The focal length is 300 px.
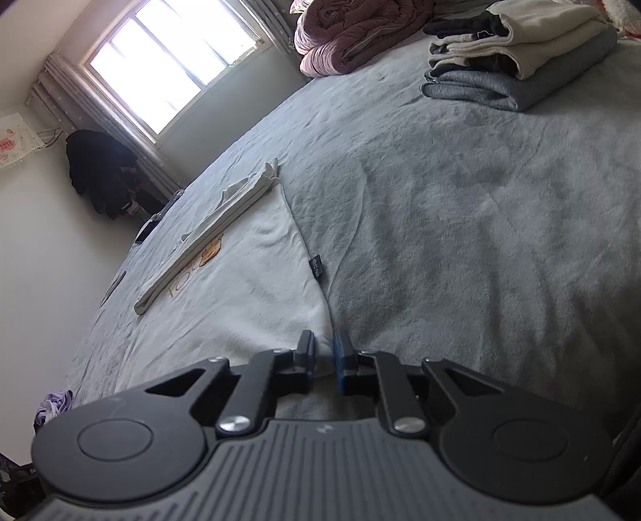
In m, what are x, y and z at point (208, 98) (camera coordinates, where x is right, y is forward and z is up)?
(-1.020, 2.226, 1.495)

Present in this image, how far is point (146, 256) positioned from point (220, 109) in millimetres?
1945

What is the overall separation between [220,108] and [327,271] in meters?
2.672

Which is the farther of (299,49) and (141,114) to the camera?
(141,114)

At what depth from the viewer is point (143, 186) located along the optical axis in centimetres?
239.2

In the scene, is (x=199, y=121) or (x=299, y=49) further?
(x=199, y=121)

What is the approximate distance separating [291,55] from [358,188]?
7.811ft

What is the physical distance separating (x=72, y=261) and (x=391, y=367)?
8.224ft

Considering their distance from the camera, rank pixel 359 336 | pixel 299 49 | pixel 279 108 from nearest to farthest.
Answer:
pixel 359 336 < pixel 299 49 < pixel 279 108

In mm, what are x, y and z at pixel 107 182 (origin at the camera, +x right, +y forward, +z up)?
(-1847, 1998, 719)

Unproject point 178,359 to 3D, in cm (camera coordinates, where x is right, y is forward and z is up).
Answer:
(-14.4, 26.2, -9.4)

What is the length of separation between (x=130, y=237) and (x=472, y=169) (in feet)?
9.587

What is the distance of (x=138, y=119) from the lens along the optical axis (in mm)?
2232

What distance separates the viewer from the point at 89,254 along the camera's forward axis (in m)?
1.868

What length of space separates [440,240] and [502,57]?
183mm

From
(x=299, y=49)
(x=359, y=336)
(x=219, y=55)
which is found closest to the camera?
(x=359, y=336)

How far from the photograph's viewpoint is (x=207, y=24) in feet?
6.261

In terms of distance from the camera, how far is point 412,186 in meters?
0.214

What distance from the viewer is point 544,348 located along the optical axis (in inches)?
3.41

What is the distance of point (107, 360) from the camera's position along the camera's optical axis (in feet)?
1.503

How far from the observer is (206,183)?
106.7cm

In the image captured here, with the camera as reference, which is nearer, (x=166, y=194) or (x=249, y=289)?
(x=249, y=289)

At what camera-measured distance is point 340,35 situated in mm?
803
